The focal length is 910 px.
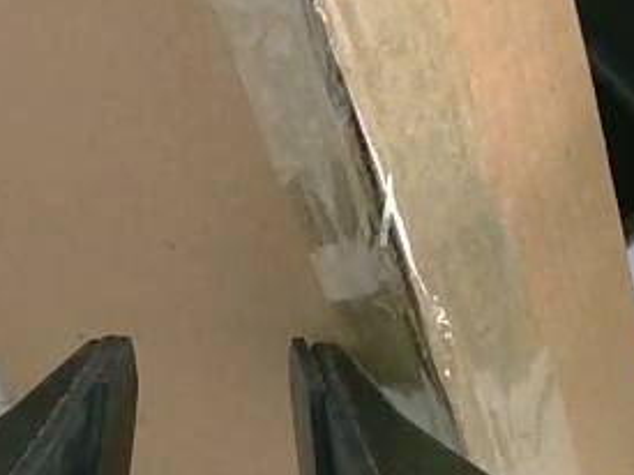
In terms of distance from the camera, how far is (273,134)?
12.8 cm

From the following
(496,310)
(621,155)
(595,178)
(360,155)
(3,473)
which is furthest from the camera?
(621,155)

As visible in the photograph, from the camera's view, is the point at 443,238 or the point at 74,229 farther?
the point at 74,229

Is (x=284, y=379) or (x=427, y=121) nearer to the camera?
(x=427, y=121)

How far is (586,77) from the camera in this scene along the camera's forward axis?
0.535 feet

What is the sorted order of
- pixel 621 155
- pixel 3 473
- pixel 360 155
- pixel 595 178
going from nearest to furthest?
pixel 3 473 < pixel 360 155 < pixel 595 178 < pixel 621 155

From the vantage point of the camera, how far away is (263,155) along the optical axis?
0.13 metres

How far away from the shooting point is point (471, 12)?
135 millimetres

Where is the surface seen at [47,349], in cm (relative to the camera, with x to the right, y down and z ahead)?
(-7.2, 3.0, 23.5)

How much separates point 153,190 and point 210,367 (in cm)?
3.7

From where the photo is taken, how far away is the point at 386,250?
125 millimetres

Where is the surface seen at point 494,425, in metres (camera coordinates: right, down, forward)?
(0.027, 0.029, 0.142)

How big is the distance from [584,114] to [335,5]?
0.07 m

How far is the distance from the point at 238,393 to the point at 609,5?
107 millimetres

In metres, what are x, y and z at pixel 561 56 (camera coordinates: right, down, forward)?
(0.041, -0.031, 0.156)

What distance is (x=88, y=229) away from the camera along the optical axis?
7.18 inches

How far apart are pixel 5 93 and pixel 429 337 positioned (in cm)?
10.2

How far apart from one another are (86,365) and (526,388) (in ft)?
0.23

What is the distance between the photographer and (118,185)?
0.541ft

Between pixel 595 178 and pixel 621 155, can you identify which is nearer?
pixel 595 178

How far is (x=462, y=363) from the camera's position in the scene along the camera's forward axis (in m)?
0.14

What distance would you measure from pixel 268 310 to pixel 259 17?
0.05 m

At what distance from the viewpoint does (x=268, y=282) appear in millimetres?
146
